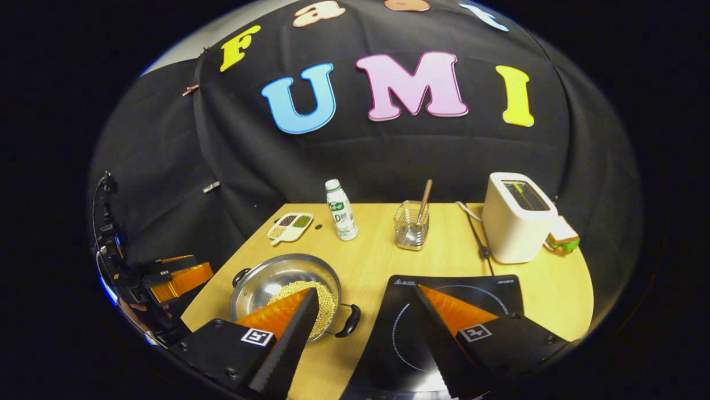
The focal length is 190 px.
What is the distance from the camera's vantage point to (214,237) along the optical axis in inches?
34.65

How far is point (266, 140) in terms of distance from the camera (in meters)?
0.73

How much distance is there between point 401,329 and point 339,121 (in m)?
0.75

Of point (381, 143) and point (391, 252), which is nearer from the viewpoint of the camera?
point (391, 252)

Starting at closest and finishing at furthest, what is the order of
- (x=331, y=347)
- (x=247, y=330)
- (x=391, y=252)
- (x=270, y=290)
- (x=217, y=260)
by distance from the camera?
(x=247, y=330)
(x=331, y=347)
(x=270, y=290)
(x=391, y=252)
(x=217, y=260)

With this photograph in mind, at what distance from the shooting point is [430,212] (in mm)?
618

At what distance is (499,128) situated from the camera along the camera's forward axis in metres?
0.51

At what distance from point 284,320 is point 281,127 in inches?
31.03

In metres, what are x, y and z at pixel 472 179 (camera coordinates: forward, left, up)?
(0.670, -0.483, 0.102)

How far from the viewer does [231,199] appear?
838 mm

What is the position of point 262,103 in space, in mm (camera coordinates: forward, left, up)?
(632, 393, 465)

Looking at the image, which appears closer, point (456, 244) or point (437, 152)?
point (456, 244)

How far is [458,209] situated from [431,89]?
0.50m

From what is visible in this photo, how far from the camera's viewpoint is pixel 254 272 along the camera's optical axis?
1.247 ft

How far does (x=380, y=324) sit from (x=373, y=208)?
513 mm

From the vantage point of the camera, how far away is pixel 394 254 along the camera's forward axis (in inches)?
18.40

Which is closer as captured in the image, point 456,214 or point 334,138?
point 456,214

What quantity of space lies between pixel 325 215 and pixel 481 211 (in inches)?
23.01

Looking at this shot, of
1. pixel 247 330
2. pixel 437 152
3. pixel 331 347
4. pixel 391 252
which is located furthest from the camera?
pixel 437 152

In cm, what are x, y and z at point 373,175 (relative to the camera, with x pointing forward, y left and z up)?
(79.2, -7.6, 11.8)

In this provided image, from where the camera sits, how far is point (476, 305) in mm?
225

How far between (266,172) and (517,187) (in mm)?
947

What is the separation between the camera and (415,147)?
2.210 feet
